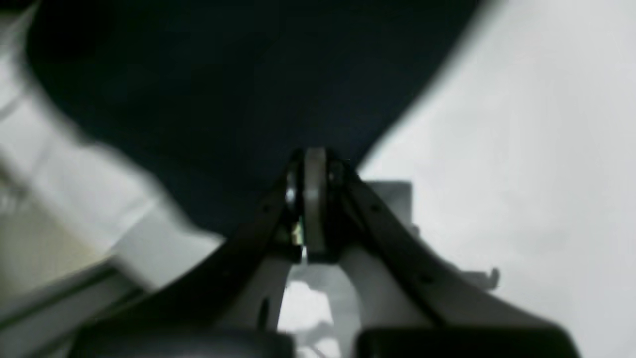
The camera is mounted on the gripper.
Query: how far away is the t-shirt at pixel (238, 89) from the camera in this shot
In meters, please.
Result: 0.19 m
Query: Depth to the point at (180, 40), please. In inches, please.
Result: 7 in
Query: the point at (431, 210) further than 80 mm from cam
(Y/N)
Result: Y
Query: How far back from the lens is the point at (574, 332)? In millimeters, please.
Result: 190 mm
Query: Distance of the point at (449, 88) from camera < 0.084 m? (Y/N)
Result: N
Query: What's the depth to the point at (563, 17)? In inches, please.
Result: 6 in
